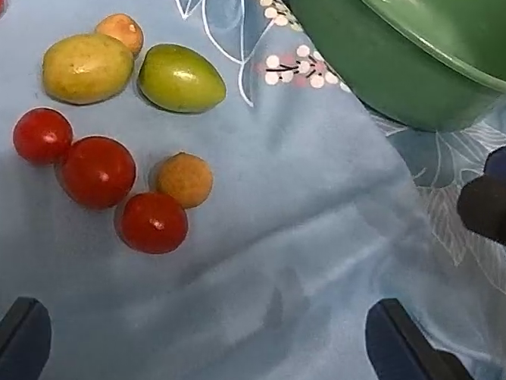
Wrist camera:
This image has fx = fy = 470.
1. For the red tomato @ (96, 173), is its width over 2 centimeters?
Yes.
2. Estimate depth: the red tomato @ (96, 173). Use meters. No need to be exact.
0.19 meters.
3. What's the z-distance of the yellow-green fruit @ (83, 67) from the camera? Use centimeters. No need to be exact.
21 centimeters.
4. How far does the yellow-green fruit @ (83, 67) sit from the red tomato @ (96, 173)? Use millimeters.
55 millimeters.
